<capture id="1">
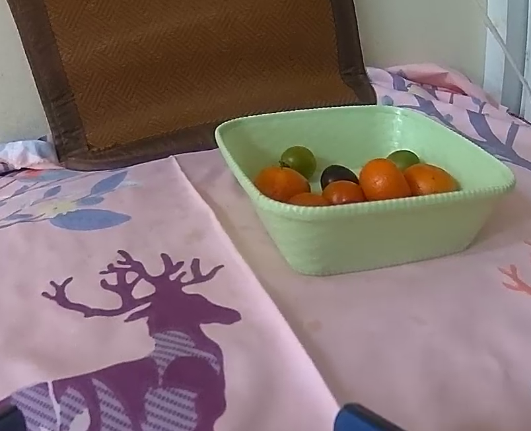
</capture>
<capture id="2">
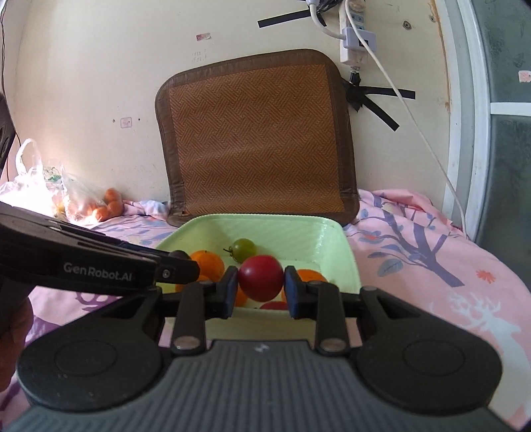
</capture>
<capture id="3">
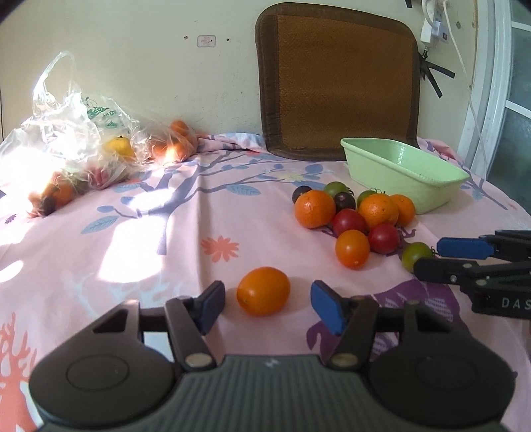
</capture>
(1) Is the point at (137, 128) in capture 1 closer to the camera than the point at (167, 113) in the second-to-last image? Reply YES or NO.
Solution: NO
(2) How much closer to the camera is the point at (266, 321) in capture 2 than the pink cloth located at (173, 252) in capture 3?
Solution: 56 mm
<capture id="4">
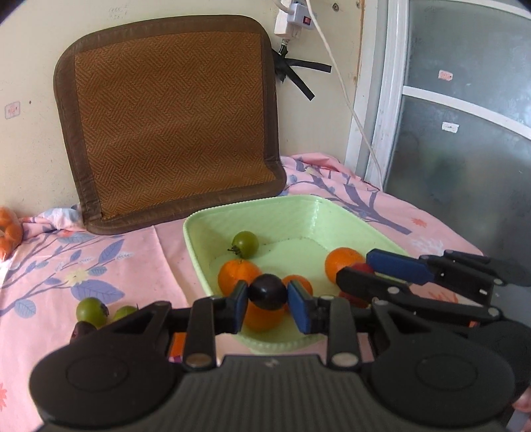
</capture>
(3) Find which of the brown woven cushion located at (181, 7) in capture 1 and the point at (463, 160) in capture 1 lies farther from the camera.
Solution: The brown woven cushion located at (181, 7) in capture 1
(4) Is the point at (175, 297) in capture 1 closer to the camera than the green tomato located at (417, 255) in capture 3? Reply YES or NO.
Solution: NO
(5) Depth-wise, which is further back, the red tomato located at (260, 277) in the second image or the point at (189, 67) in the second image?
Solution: The point at (189, 67) in the second image
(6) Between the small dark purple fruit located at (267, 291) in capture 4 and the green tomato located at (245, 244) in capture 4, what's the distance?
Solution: 112 mm
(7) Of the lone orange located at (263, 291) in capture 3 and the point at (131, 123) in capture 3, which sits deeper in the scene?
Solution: The point at (131, 123) in capture 3
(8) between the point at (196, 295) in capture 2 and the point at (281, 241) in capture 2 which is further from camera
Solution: The point at (281, 241) in capture 2
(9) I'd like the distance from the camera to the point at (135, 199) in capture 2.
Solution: 532 mm
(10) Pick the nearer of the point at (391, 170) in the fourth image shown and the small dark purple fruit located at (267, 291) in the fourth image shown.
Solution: The small dark purple fruit located at (267, 291) in the fourth image shown
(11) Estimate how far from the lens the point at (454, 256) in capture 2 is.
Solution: 254 mm
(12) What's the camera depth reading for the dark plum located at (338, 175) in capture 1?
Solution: 330 mm
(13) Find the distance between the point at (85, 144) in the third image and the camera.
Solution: 259 mm
